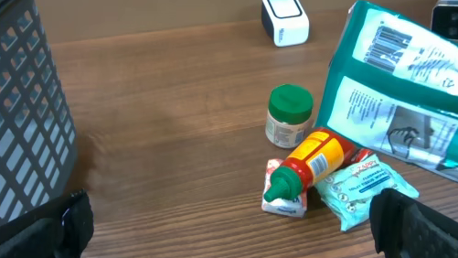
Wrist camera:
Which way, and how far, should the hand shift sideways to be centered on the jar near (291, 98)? For the jar near (291, 98): 0.083 meters to the right.
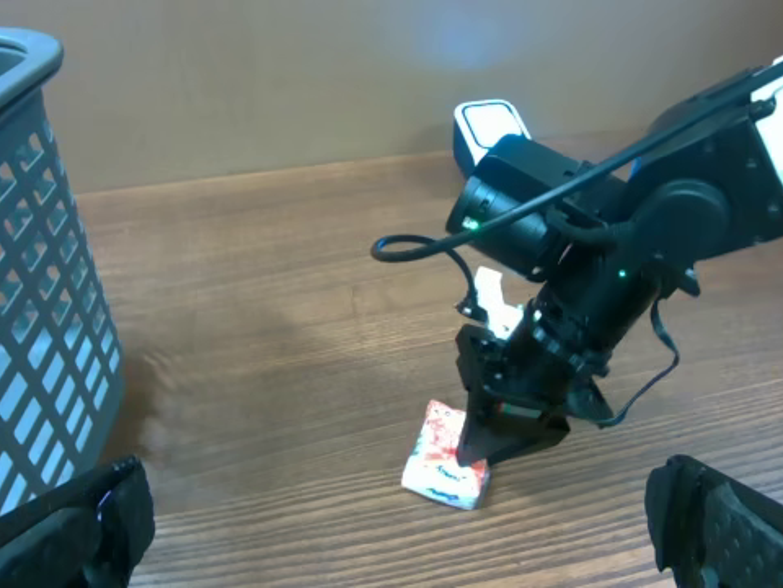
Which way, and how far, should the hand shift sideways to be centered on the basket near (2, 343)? For the basket near (2, 343): 0.214 meters to the left.
